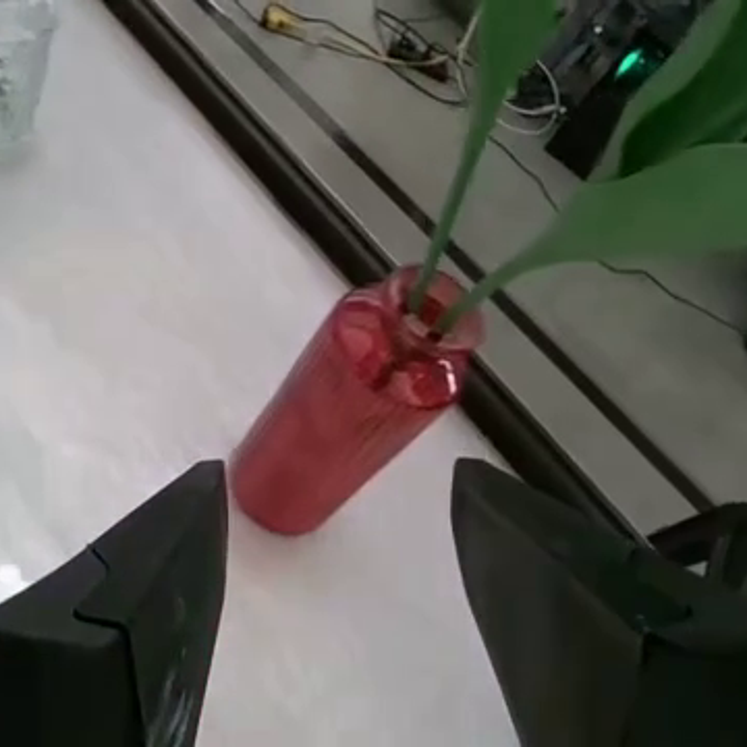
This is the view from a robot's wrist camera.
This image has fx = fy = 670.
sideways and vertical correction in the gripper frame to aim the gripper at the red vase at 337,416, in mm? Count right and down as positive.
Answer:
[7, 35]
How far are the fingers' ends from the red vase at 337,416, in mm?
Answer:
113
